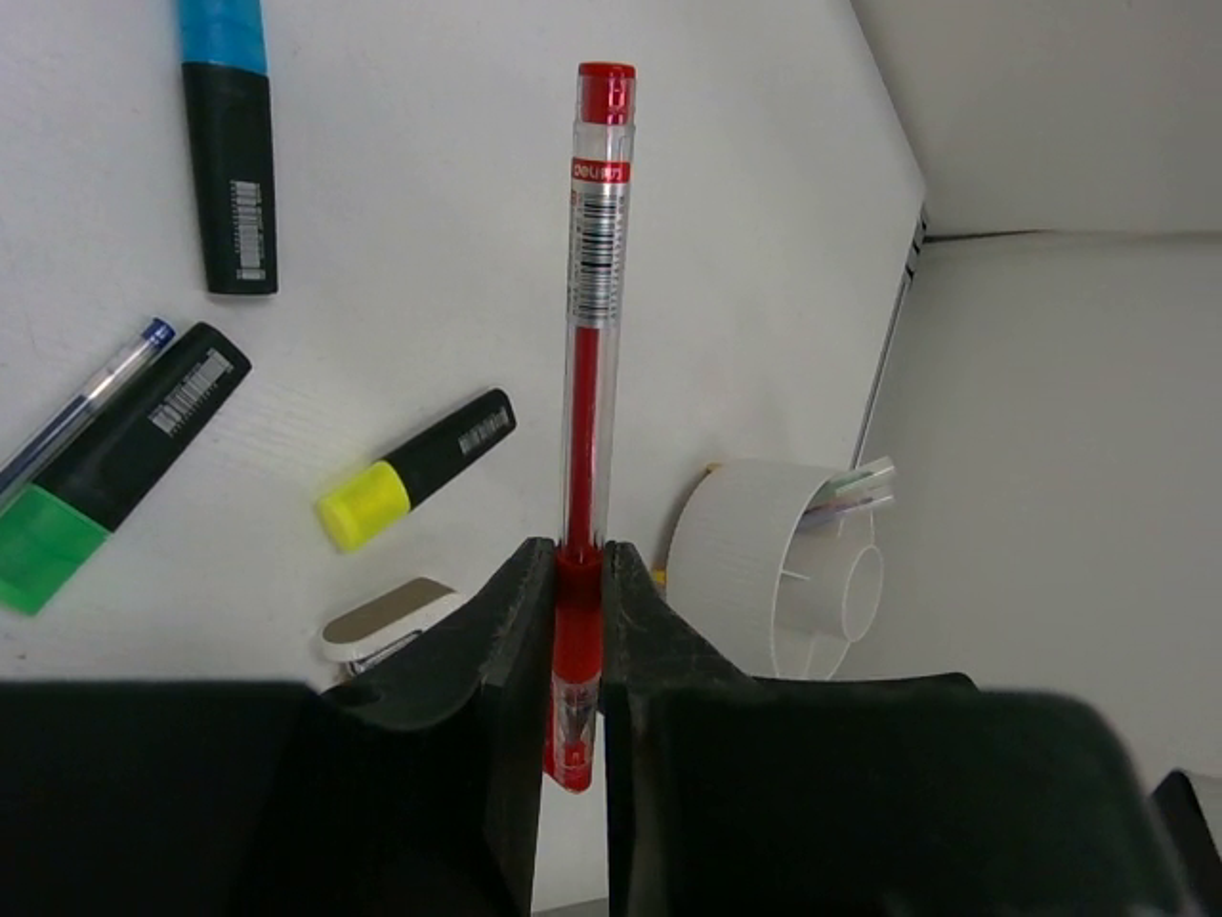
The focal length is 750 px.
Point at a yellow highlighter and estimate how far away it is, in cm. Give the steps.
Position in the image: (434, 457)
Endpoints: (327, 531), (511, 408)
Size in pixels = sqrt((511 - 327)**2 + (531 - 408)**2) = 221 px
Actual size ~ 10.3 cm
Depth = focal length * actual size / size in pixels = 750 * 10.3 / 221 = 35.0 cm
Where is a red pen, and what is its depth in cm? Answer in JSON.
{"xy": [604, 128], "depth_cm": 10.6}
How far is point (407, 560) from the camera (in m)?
0.343
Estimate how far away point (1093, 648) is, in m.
0.668
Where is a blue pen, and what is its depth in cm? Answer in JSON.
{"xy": [142, 348], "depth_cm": 24.3}
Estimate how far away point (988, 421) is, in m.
0.776
